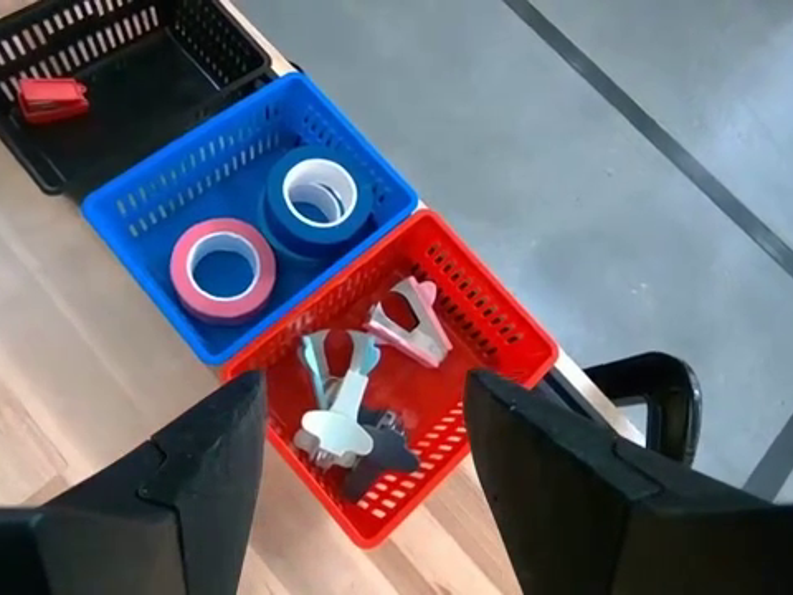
1. If this photo were printed mirror-reversed across a two-page spread, which page would the red stapler be on, right or left?
right
2. To slide the red stapler away from the blue roll at (313, 197), which way do I push it, right or left, from the camera's view?
left
